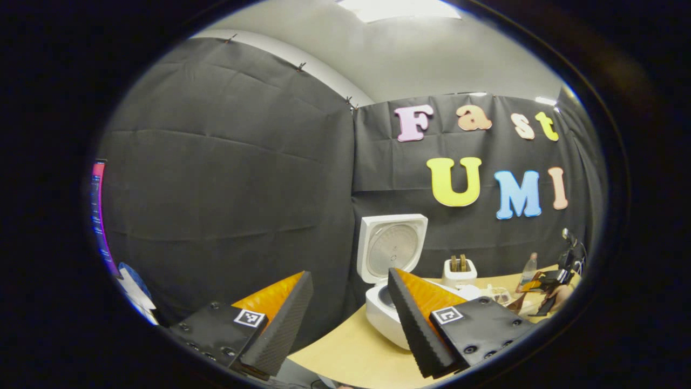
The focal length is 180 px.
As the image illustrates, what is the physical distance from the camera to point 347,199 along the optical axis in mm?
1265

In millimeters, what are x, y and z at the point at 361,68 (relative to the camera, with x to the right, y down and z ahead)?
(250, -2358, 2026)

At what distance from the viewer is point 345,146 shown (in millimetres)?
1310

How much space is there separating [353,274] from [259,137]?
118.1 centimetres

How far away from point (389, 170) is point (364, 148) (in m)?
0.318

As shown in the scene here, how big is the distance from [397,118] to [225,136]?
1220 mm

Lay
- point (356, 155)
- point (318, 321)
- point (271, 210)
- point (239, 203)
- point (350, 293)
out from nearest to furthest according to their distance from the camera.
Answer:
1. point (239, 203)
2. point (271, 210)
3. point (318, 321)
4. point (350, 293)
5. point (356, 155)

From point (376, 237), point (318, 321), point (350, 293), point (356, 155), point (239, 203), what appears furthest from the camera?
point (356, 155)

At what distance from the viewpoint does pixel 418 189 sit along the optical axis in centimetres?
105.7

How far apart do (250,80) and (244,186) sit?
0.619 metres

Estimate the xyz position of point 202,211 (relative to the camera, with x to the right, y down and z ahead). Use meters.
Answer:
(-0.510, 0.055, 0.453)

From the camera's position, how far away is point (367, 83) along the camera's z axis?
96.43 inches

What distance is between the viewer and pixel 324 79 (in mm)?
1902

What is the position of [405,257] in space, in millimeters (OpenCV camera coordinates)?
(225, 259, 592)

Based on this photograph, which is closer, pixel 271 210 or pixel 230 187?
pixel 230 187

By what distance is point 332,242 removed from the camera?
1.083 meters

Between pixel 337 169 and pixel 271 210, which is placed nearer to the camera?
pixel 271 210

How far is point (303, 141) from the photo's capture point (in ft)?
3.061

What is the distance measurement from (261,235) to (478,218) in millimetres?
1182

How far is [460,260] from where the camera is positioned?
611 mm

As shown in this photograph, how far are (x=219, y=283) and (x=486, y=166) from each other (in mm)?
1548

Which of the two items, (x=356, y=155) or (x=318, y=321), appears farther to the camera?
(x=356, y=155)

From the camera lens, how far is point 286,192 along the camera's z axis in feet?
2.713
